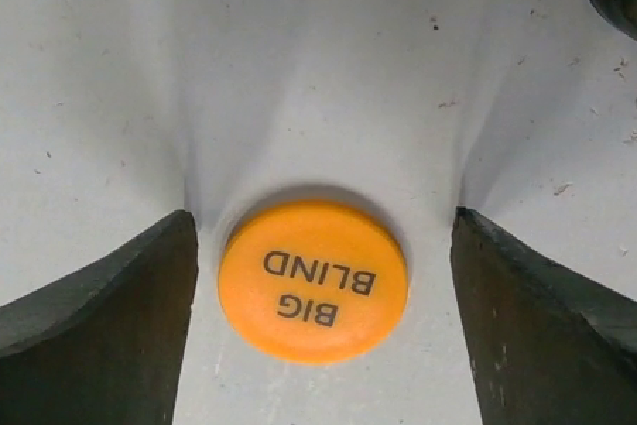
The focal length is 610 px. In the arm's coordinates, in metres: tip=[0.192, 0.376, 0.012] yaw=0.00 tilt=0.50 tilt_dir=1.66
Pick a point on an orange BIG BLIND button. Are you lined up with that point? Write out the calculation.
Orange BIG BLIND button: pixel (314, 271)
Spot straight below the gripper: (323, 223)
Gap right in the image ≈ -0.003 m
Gap up in the image ≈ -0.012 m
Image right, in the arm's axes = (cos(yaw), sin(yaw)) = (cos(0.00), sin(0.00)) = (1.000, 0.000)
Image up, in the arm's axes = (-sin(yaw), cos(yaw)) = (0.000, 1.000)
Move = gap right × image right + gap up × image up = -0.003 × (1.000, 0.000) + (-0.012) × (0.000, 1.000) = (-0.003, -0.012) m
Target = tip + move = (0.192, 0.376) + (-0.003, -0.012) = (0.189, 0.364) m
Length of the move = √((-0.003)² + (-0.012)²) = 0.012 m
Lined up (within 0.02 m)? 0.012 < 0.02, so yes
